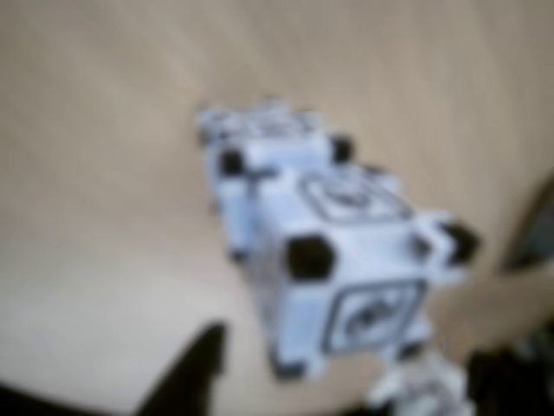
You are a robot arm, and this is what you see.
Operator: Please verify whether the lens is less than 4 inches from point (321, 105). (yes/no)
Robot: no
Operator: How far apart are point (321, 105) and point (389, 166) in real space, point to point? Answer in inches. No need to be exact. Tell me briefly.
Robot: Roughly 3 inches.
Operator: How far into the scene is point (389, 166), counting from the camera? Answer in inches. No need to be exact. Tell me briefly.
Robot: The depth is 7 inches.
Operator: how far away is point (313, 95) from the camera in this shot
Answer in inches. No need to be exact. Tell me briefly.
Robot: Maybe 6 inches.
